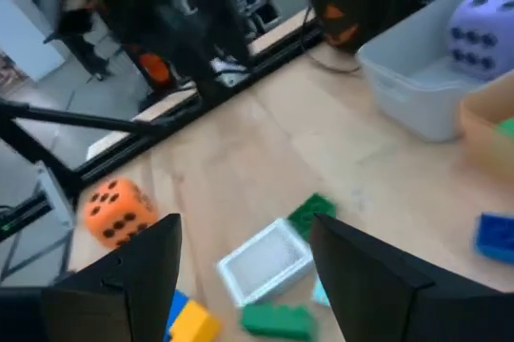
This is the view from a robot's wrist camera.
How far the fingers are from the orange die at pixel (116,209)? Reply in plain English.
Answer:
The Euclidean distance from the gripper fingertips to the orange die at pixel (116,209) is 0.345 meters.
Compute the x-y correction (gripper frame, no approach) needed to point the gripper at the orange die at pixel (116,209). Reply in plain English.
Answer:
The in-plane displacement from the gripper axis to the orange die at pixel (116,209) amounts to 0.146 meters left and 0.140 meters down.
